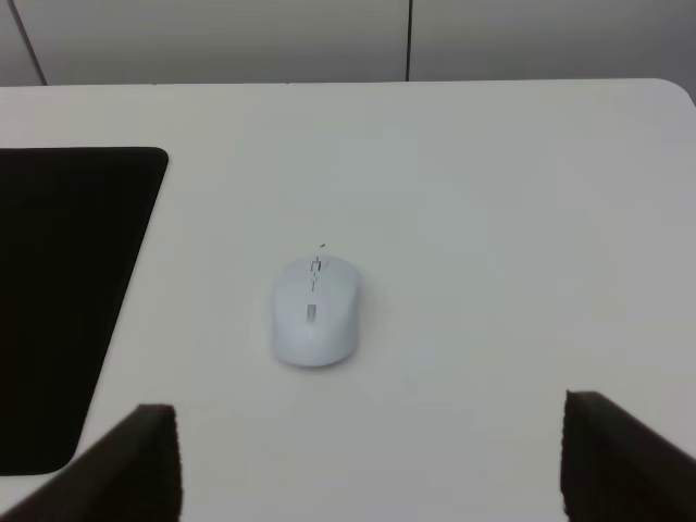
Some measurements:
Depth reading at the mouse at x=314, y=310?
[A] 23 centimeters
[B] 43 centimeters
[B]
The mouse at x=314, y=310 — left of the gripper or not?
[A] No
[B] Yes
[B]
